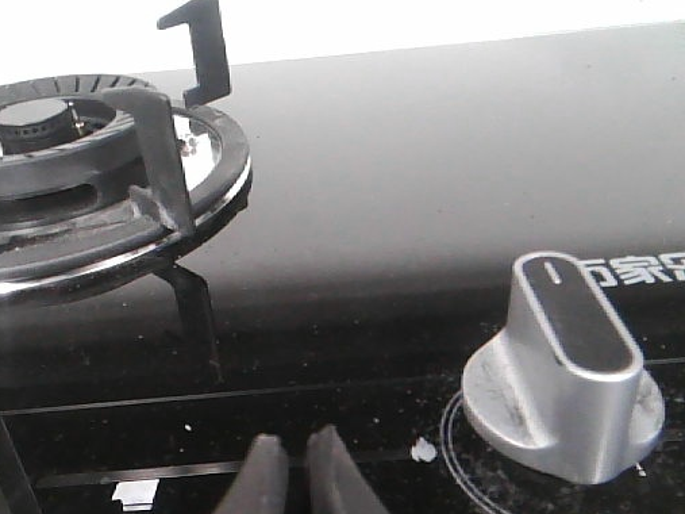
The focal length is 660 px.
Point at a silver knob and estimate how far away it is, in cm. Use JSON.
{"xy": [568, 375], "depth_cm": 13.5}
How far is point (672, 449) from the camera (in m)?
0.158
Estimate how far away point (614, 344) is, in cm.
13.7
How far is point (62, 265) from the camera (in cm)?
24.7
